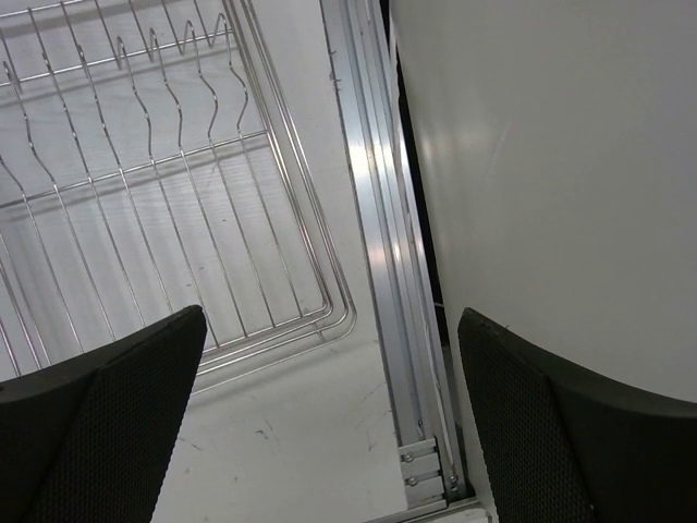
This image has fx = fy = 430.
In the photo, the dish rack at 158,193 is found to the left of the gripper.
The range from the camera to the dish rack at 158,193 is 440 millimeters.
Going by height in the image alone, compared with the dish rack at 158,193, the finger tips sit lower.
